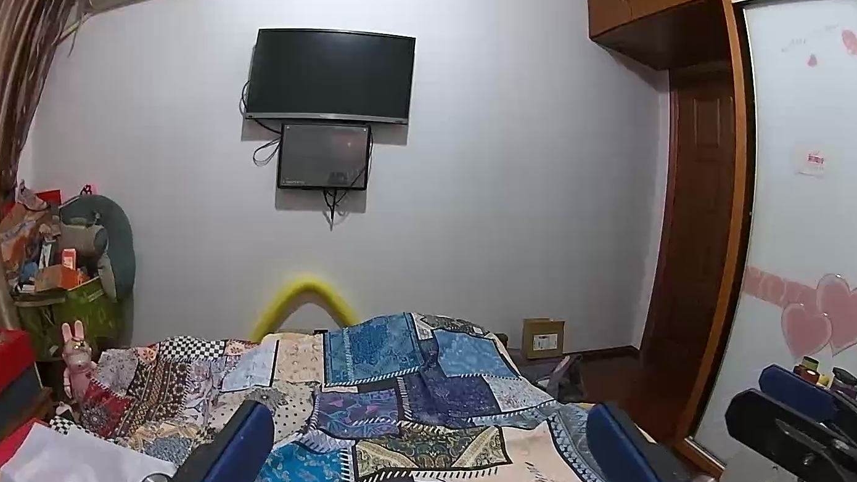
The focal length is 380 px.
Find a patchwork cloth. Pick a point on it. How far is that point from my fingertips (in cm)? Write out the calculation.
Where the fingertips would meet: pixel (431, 395), depth ≈ 13.1 cm
Patchwork cloth: pixel (377, 349), depth ≈ 98.6 cm
Ahead = object depth − fingertip depth = 98.6 − 13.1 = 85.5 cm
Right of the fingertips ≈ -14.5 cm
Down from the fingertips ≈ 10.6 cm
Distance = √(ahead² + right² + down²) = √(85.5² + (-14.5)² + 10.6²) = 87.4 cm
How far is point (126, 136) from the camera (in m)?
1.234
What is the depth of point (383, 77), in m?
1.476
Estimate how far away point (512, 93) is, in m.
1.732
